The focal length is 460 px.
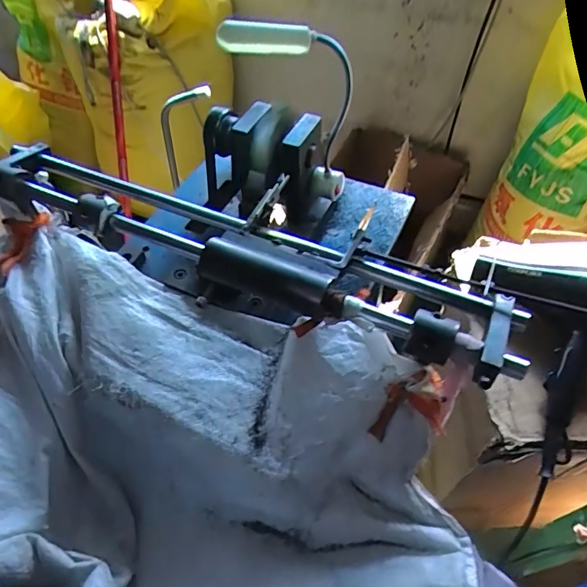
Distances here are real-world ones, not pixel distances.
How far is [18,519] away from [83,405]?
0.11 meters

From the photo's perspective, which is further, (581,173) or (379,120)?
(379,120)

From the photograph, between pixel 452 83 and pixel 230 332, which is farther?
pixel 452 83

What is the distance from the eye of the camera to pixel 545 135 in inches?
34.89

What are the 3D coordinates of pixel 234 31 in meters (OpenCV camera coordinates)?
(-0.052, -0.232, 0.409)

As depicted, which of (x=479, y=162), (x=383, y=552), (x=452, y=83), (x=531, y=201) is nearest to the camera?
(x=383, y=552)

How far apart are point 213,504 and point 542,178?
829mm

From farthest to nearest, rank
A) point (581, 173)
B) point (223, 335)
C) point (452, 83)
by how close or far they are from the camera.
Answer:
point (452, 83) > point (581, 173) > point (223, 335)

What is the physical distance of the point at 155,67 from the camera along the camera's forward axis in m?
1.17

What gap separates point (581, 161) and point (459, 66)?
44.1 centimetres

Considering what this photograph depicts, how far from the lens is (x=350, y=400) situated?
16.41 inches

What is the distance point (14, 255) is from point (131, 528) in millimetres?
329

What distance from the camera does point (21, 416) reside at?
0.46 meters

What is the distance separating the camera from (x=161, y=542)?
1.509 ft

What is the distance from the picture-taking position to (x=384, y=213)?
2.024ft

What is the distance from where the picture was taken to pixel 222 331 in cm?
50.2

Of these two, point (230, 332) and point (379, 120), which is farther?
point (379, 120)

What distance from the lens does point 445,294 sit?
41.4cm

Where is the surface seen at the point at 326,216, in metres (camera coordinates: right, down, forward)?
(0.044, -0.102, 0.615)

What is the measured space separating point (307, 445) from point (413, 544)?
120 mm

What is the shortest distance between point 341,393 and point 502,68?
3.273 feet

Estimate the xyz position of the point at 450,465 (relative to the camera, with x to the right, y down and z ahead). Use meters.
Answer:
(0.228, 0.250, 0.673)

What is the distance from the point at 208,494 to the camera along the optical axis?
1.521ft
